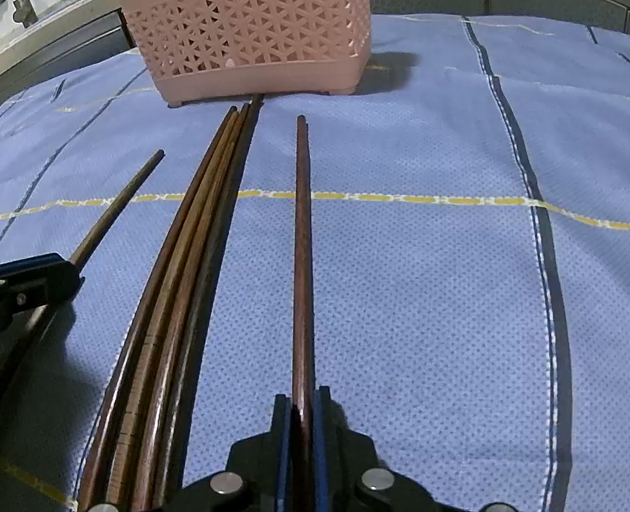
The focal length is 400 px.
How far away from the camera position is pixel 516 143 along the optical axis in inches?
7.49

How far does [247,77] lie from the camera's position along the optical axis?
25.0cm

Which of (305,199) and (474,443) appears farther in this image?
(305,199)

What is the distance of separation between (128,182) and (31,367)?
4.84 inches

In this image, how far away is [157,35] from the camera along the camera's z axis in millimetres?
232

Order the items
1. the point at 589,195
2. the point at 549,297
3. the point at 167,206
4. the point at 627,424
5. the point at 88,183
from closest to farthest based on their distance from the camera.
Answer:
1. the point at 627,424
2. the point at 549,297
3. the point at 589,195
4. the point at 167,206
5. the point at 88,183

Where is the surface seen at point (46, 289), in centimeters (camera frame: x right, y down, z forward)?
(-12.2, 1.1, 15.0)

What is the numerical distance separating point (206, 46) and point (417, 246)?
0.197 m

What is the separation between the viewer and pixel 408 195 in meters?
0.176

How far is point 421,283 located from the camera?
14.5 centimetres

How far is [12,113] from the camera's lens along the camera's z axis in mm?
420

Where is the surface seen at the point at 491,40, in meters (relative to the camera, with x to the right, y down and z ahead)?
(0.166, -0.209, 0.310)

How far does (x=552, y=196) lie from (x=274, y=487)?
169mm

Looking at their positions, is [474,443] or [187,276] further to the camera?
[187,276]

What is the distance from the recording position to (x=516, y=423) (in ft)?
0.344

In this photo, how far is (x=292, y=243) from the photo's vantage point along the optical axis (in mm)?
168

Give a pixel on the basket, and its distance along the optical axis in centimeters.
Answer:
[259,23], 21.7 centimeters

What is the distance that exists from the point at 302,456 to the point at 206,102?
252mm
